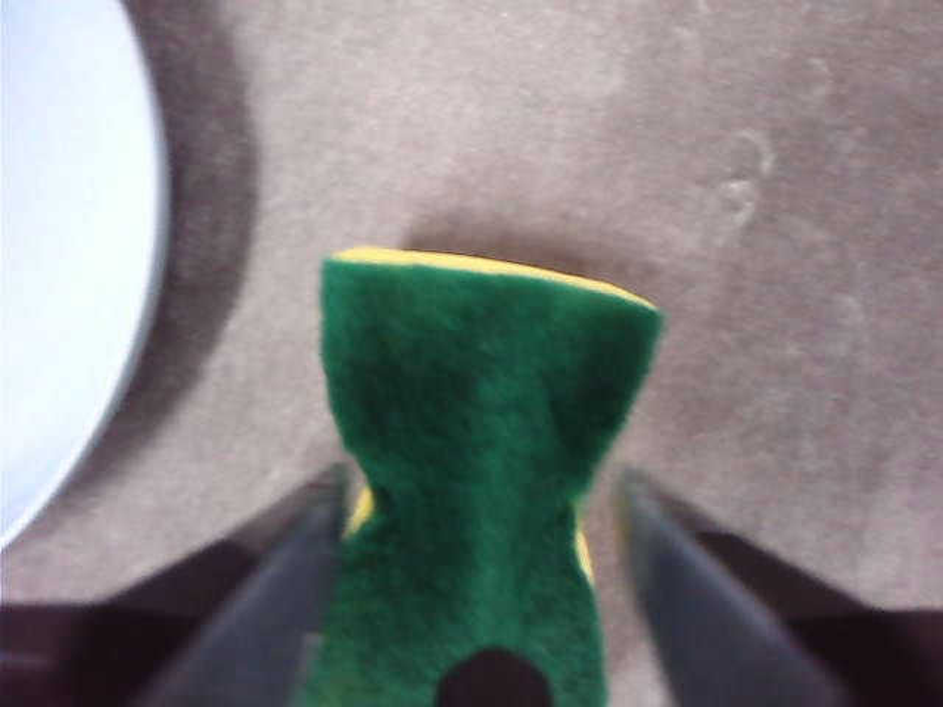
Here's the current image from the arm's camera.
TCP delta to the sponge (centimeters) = right by 0.1, up by 2.3, back by 0.2
